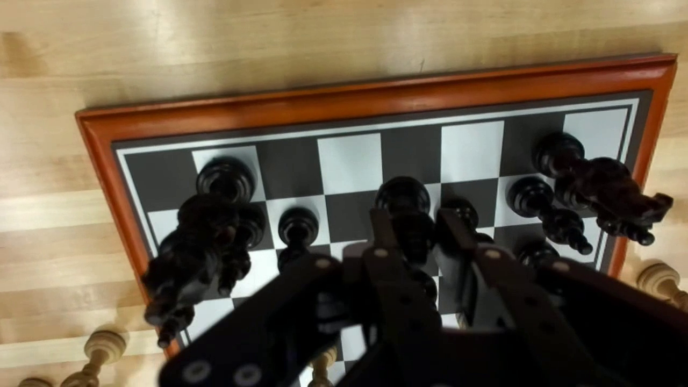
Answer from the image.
Operator: Tell me the distance between the camera and the board at 344,105. [m]
Robot: 0.241
Operator: Determine the distance from the board at 344,105 to the point at 90,331. [m]
Robot: 0.282
Operator: How far does the point at 323,107 lie from the point of view of this shot (m)?
Robot: 0.241
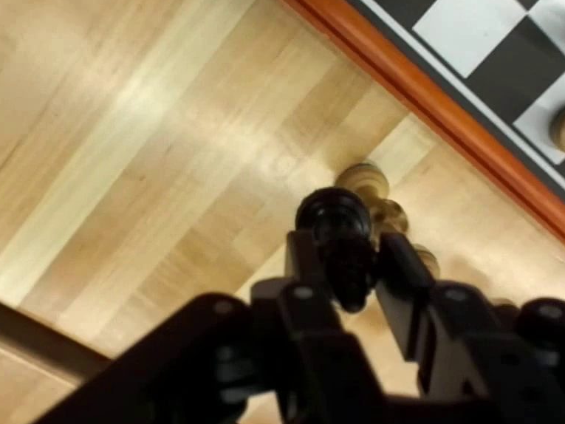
Operator: Tell me the distance between the camera and the red-rimmed checkered chess board at 444,114. [m]
Robot: 0.286
Operator: Determine the distance from the point at 383,366 to the point at 105,319. [m]
Robot: 0.196
Operator: How far does the point at 374,201 lie from the point of view of this shot (m)?
Robot: 0.279
